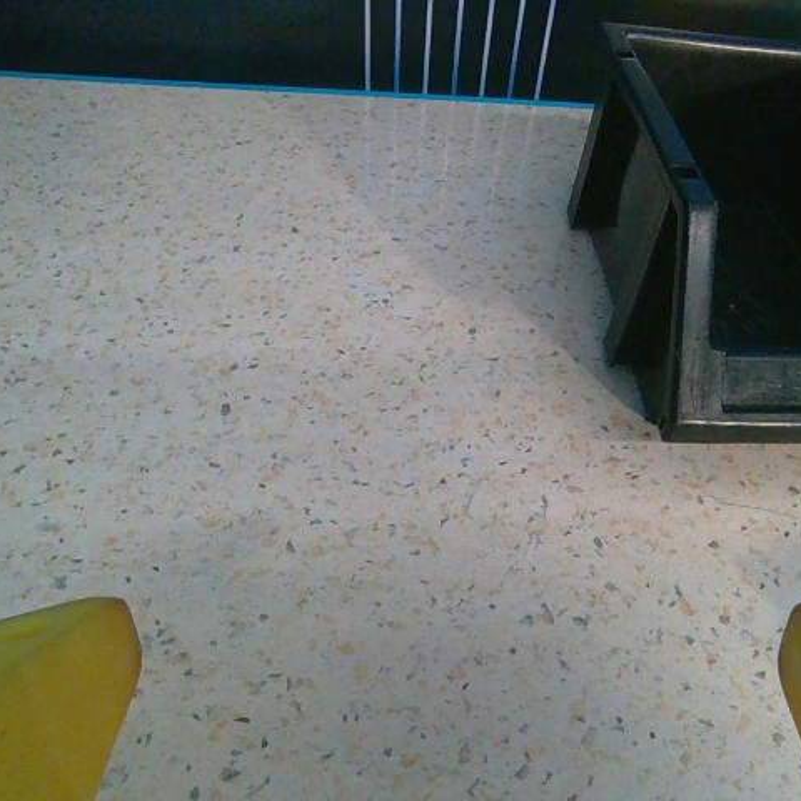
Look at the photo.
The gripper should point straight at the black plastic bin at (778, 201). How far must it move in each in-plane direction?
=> Approximately 15.9 cm right and 1.5 cm up.
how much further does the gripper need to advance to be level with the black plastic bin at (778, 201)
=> 26.7 cm or so.
